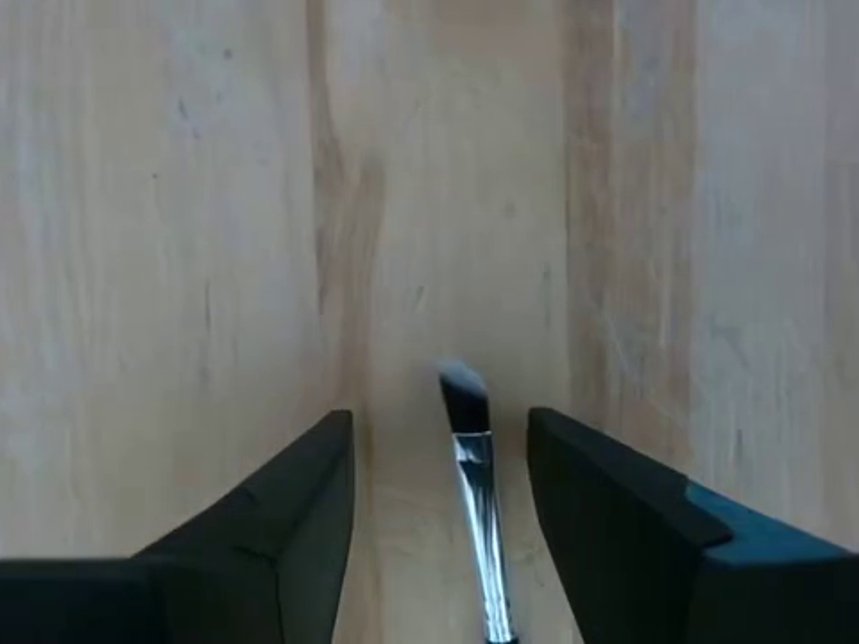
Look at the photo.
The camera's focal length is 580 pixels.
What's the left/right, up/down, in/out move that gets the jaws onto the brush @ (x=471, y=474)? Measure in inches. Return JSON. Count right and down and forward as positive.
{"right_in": 0.3, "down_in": 0.2, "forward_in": -0.3}
